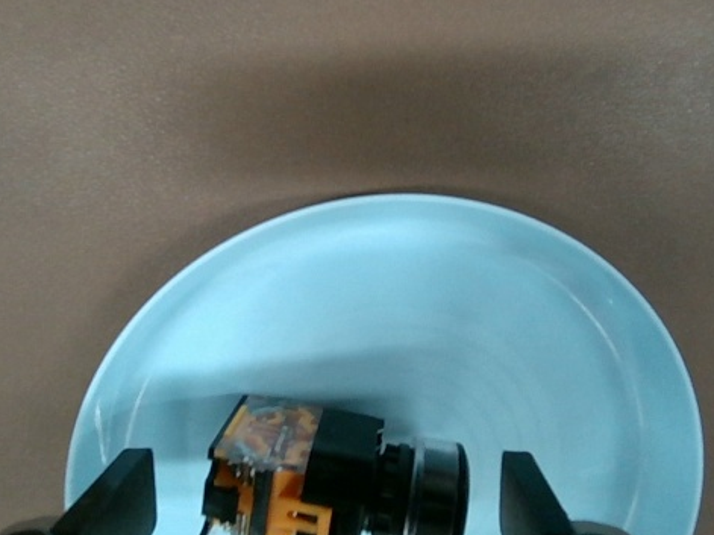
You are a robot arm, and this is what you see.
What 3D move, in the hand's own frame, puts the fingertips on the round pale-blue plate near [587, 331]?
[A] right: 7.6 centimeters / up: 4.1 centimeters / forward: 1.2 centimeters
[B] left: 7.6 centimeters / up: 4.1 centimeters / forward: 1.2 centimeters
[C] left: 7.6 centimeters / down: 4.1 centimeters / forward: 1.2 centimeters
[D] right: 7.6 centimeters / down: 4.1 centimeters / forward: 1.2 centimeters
[A]

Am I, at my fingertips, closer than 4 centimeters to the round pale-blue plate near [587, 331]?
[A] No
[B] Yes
[A]

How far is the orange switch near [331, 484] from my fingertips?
1.8 centimeters

